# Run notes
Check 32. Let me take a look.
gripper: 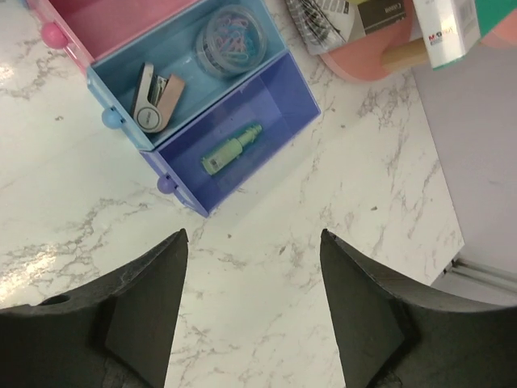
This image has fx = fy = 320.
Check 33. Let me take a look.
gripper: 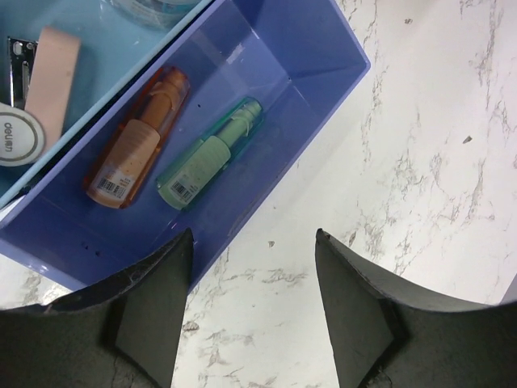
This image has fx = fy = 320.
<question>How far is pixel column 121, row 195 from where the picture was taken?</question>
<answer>167 mm</answer>
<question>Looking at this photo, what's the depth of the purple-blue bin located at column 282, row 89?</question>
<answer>218 mm</answer>
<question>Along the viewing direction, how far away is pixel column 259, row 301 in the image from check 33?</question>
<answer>243 mm</answer>
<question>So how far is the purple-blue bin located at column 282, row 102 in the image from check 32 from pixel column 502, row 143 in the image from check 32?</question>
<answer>347 mm</answer>
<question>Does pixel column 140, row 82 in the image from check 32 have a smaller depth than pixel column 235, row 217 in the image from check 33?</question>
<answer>no</answer>
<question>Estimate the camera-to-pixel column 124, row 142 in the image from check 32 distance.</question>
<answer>315 mm</answer>
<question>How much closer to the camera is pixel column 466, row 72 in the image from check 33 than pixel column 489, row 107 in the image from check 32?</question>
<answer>135 mm</answer>
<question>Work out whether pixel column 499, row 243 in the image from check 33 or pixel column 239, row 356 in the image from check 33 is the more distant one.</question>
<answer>pixel column 499, row 243 in the image from check 33</answer>
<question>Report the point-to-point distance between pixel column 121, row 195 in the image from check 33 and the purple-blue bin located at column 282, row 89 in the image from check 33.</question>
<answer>126 mm</answer>
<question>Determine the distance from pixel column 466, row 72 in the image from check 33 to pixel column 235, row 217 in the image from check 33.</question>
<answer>301 mm</answer>
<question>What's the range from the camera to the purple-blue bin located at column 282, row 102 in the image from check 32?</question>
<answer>372 mm</answer>
